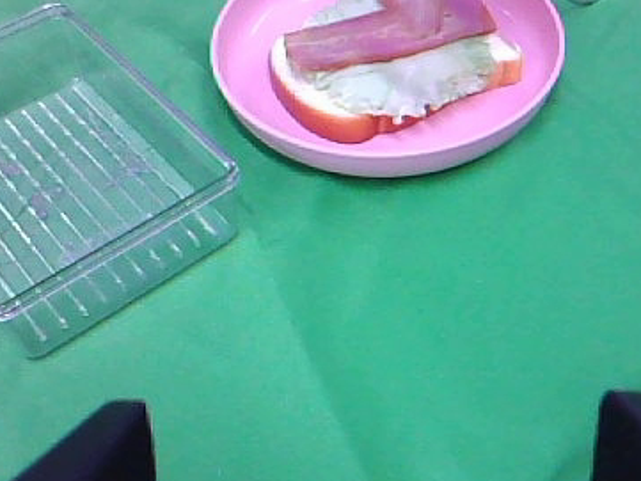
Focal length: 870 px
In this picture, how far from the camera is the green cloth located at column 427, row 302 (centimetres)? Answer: 43.2 cm
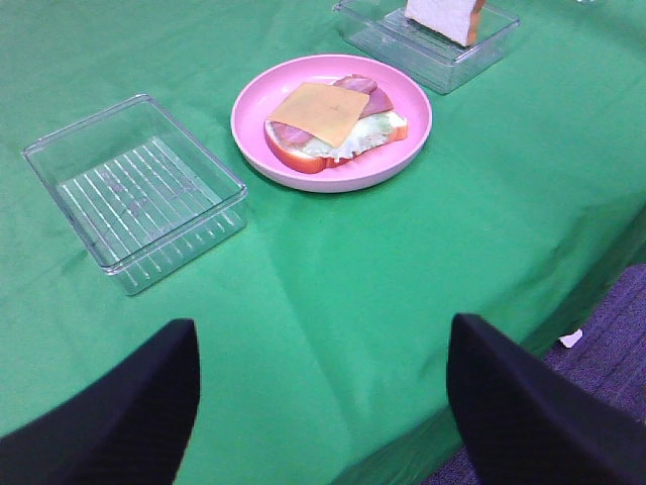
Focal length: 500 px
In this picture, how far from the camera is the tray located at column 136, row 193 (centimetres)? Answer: 49.7 cm
